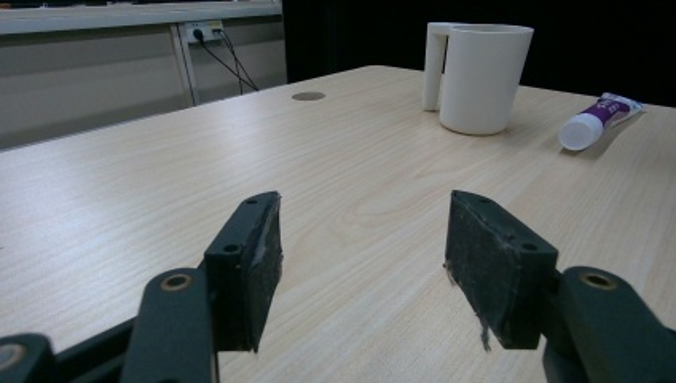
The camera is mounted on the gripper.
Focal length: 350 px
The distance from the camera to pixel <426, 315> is 16.1 centimetres.
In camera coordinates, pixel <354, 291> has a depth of 17.5 centimetres.
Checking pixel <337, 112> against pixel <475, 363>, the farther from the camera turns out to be pixel <337, 112>.
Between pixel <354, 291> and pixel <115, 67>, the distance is 154.4 centimetres.
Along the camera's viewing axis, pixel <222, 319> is 7.3 centimetres out.
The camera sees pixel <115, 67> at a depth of 133.2 centimetres.
